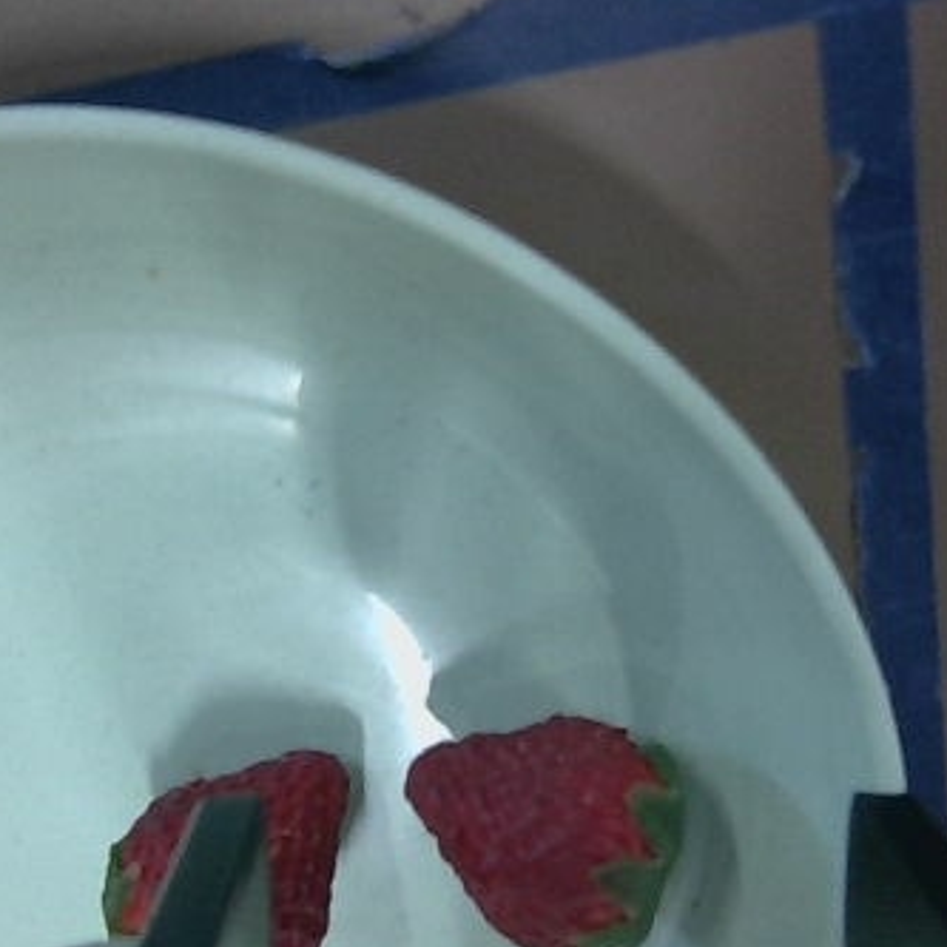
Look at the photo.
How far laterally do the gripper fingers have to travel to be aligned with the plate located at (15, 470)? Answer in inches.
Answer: Roughly 2.8 in left for the plate located at (15, 470).
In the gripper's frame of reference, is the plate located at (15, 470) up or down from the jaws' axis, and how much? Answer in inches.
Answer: The TCP, moving up or down in the end effector's frame to center on the plate located at (15, 470), needs to go 1.7 in up.
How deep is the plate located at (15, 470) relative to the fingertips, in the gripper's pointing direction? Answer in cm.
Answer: The plate located at (15, 470): 2.5 cm.
